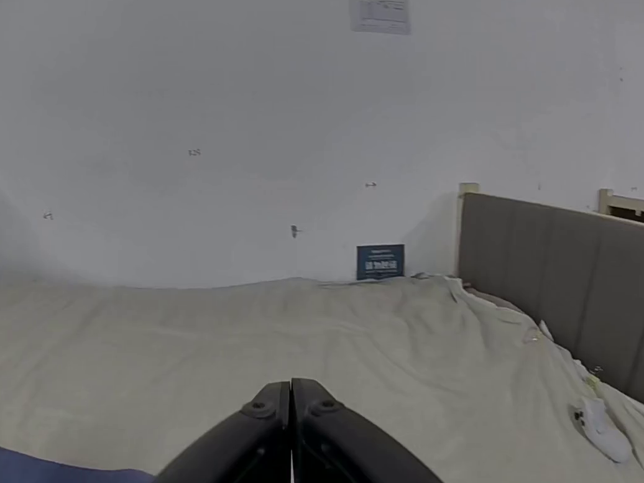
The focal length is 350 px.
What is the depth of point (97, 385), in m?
0.558
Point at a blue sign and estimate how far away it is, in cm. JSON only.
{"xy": [373, 261], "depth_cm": 124.1}
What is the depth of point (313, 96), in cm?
114.1
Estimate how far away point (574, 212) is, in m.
0.583
